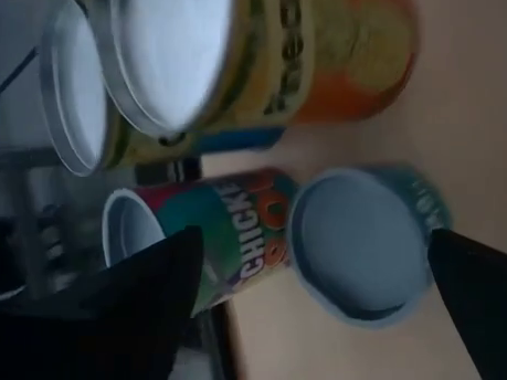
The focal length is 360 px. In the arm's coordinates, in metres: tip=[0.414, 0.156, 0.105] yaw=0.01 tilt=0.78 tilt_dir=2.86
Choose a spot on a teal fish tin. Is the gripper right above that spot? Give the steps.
Teal fish tin: at (368, 210)
Spot straight below the gripper: (382, 226)
Offset right in the image: about -0.006 m
Offset up in the image: about 0.005 m
Image right, in the arm's axes = (cos(yaw), sin(yaw)) = (cos(0.01), sin(0.01)) = (1.000, 0.010)
Image up, in the arm's axes = (-sin(yaw), cos(yaw)) = (-0.010, 1.000)
Move = offset right * image right + offset up * image up = -0.006 * (1.000, 0.010) + 0.005 * (-0.010, 1.000) = (-0.006, 0.005) m
New position = tip + move = (0.414, 0.156) + (-0.006, 0.005) = (0.408, 0.161) m
Distance to move = sqrt((-0.006)^2 + 0.005^2) = 0.008 m
Lined up (within 0.02 m)? 0.008 < 0.02, so yes
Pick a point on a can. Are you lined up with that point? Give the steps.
Can: at (232, 204)
Spot straight below the gripper: (382, 226)
Offset right in the image: about -0.054 m
Offset up in the image: about 0.005 m
Image right, in the arm's axes = (cos(yaw), sin(yaw)) = (cos(0.01), sin(0.01)) = (1.000, 0.010)
Image up, in the arm's axes = (-sin(yaw), cos(yaw)) = (-0.010, 1.000)
Move = offset right * image right + offset up * image up = -0.054 * (1.000, 0.010) + 0.005 * (-0.010, 1.000) = (-0.054, 0.004) m
New position = tip + move = (0.414, 0.156) + (-0.054, 0.004) = (0.360, 0.160) m
Distance to move = sqrt((-0.054)^2 + 0.004^2) = 0.054 m
Lined up (within 0.02 m)? 0.054 >= 0.02, so no
